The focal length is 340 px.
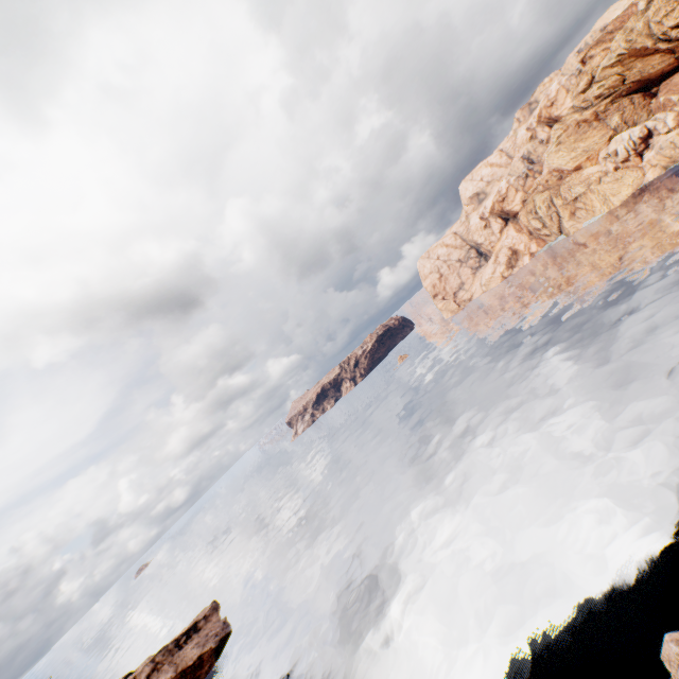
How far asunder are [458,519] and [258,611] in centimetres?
4417

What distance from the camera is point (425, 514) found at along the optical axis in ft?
153

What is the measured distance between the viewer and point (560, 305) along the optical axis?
68812 millimetres

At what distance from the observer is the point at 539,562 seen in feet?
95.5

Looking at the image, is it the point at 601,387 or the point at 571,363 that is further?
the point at 571,363

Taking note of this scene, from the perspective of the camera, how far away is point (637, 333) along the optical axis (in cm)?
4375

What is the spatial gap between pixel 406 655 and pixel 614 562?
66.2ft

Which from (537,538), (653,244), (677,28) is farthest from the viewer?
(677,28)

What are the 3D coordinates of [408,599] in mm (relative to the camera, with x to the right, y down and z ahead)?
(7503, 28122, 36656)

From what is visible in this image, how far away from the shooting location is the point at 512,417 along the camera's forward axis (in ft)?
163

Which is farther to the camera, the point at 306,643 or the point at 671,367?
the point at 306,643

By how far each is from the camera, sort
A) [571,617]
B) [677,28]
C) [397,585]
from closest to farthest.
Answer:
[571,617], [397,585], [677,28]

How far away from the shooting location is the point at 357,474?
78312 mm

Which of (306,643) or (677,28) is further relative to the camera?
(677,28)

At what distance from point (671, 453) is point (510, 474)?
1560 cm

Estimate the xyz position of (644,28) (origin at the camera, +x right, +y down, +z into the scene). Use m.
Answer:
(69.52, -70.97, 77.38)

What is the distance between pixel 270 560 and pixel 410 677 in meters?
55.0

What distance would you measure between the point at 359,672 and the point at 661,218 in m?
89.0

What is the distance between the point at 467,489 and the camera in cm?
4419

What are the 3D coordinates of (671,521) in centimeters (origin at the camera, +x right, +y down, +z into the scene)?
(2367, 1299, 2423)

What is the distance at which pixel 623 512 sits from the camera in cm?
2720

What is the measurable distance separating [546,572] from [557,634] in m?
4.68

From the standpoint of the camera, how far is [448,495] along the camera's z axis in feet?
151
